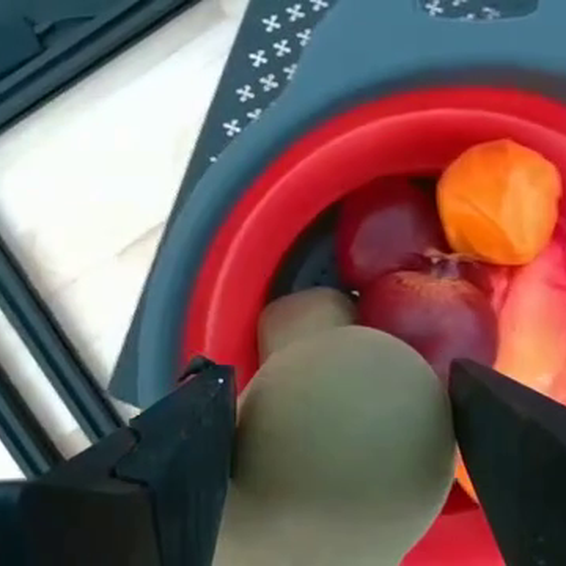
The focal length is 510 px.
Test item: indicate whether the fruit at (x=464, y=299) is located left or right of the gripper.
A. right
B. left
A

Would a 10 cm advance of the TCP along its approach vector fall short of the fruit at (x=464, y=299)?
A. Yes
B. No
B

